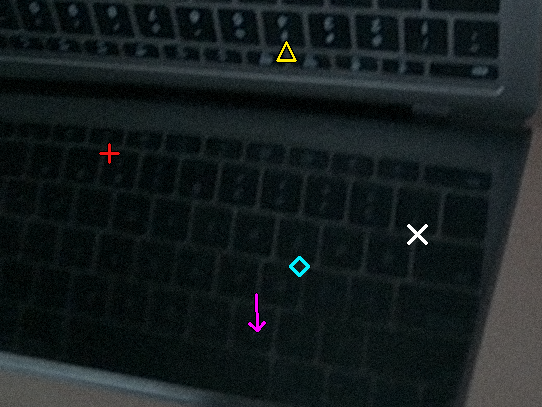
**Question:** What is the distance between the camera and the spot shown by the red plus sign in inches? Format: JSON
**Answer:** {"estimate_in": 11.3}

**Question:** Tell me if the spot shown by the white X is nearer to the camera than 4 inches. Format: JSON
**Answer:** {"estimate": false}

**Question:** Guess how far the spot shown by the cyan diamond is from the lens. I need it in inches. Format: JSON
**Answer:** {"estimate_in": 8.2}

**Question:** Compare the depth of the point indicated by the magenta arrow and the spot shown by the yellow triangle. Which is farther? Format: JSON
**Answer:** {"estimate": "spot shown by the yellow triangle"}

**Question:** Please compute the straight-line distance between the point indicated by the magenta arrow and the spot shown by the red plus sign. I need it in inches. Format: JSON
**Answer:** {"estimate_in": 4.9}

